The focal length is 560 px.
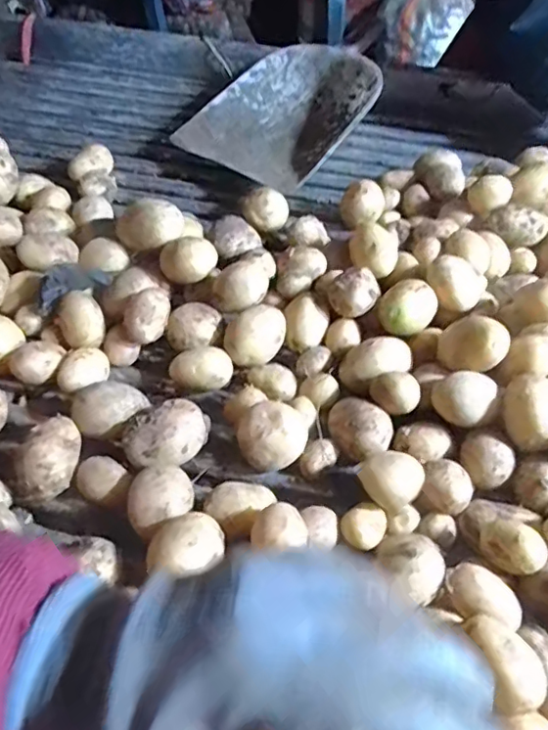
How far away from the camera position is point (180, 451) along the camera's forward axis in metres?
0.417

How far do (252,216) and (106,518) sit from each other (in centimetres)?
33.9

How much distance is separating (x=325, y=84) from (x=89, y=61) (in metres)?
0.363

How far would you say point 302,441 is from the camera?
1.422ft

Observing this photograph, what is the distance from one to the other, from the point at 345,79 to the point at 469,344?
45.8 cm

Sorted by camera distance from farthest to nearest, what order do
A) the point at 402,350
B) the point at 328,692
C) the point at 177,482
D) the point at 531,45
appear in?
the point at 531,45 → the point at 402,350 → the point at 177,482 → the point at 328,692

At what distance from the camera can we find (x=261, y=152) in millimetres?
698

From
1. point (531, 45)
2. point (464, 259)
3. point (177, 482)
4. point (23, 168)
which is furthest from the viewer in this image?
point (23, 168)

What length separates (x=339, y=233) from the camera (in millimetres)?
613

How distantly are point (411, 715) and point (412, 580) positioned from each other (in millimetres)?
159

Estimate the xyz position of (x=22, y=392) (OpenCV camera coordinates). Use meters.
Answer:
(-0.224, 0.025, 0.501)

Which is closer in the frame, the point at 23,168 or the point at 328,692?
the point at 328,692

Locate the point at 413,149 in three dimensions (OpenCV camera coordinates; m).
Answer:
(0.179, -0.277, 0.723)

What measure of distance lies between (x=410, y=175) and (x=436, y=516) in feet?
1.333

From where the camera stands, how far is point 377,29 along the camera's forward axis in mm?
720

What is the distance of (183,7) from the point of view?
190.0cm

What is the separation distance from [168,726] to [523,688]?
196 millimetres

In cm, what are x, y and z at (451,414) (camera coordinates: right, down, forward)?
(13.5, 3.8, 42.7)

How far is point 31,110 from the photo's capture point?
0.793m

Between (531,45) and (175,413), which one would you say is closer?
(175,413)

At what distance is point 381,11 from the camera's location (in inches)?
64.74

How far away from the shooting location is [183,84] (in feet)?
2.655

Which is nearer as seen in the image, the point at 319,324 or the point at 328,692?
the point at 328,692
